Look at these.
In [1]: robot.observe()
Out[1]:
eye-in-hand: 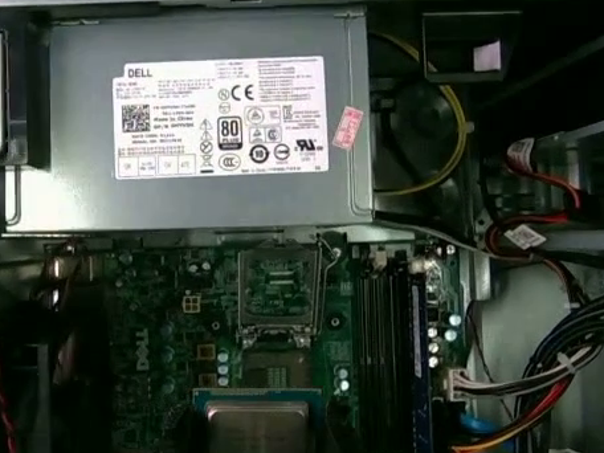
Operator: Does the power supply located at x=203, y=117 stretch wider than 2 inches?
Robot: yes
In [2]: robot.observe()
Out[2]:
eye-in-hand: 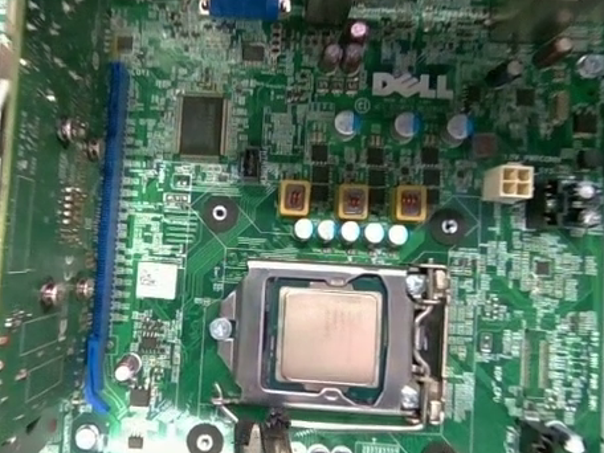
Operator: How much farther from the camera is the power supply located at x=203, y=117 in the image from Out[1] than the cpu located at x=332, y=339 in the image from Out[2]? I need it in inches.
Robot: 1.0 inches
